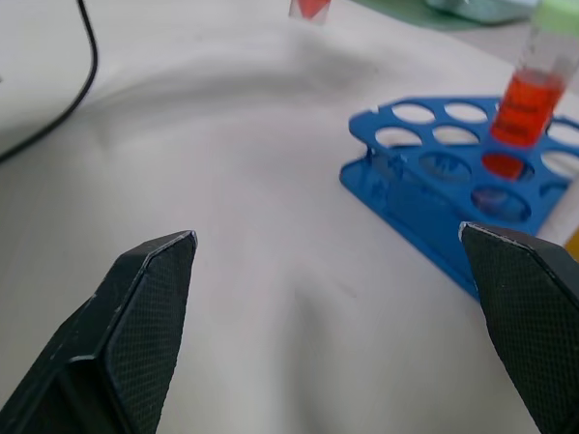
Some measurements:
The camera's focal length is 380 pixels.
The depth offset of pixel <396, 139> relative to pixel <553, 293> is eighteen centimetres.
The depth of the rack near <421, 195> is twenty-one centimetres.
The range from the camera to pixel <562, 207> is sixteen centimetres.
Seen from the camera, pixel <533, 46> lies at a depth of twenty centimetres.
Out of pixel <362, 52> and pixel <303, 278>, closest to the camera is pixel <303, 278>.
distance from the rack near <421, 195> to pixel <362, 52> is roughly twenty-nine centimetres
In this image, the depth of pixel <305, 120> is roughly thirty-one centimetres.
